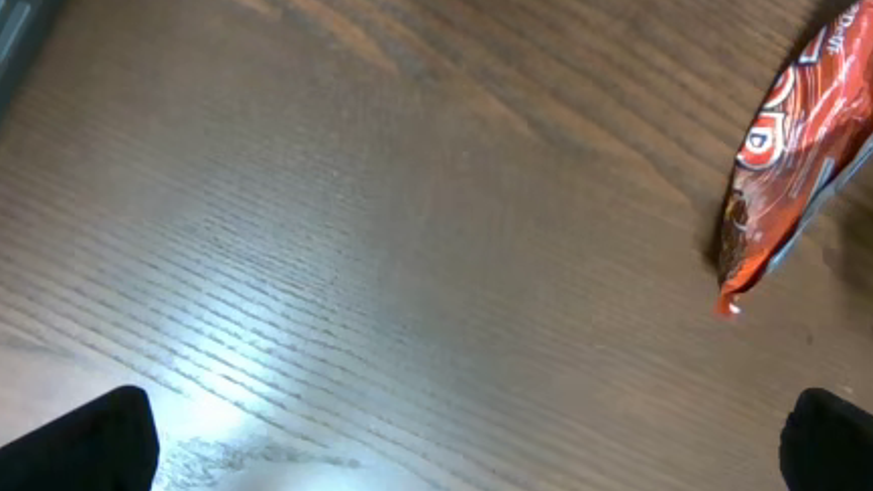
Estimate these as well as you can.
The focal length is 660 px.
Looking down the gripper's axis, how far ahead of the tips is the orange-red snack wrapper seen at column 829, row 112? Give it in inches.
9.0 inches in the pointing direction.

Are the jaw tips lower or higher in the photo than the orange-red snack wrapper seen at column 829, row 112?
In the photo, the jaw tips appear lower than the orange-red snack wrapper seen at column 829, row 112.

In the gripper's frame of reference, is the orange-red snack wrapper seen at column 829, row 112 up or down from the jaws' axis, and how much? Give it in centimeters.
The gripper's vertical error to the orange-red snack wrapper seen at column 829, row 112, expressed in its own frame, is 3.0 centimeters down.

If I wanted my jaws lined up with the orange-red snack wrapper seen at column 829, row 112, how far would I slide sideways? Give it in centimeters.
Roughly 17.4 centimeters right for the orange-red snack wrapper seen at column 829, row 112.

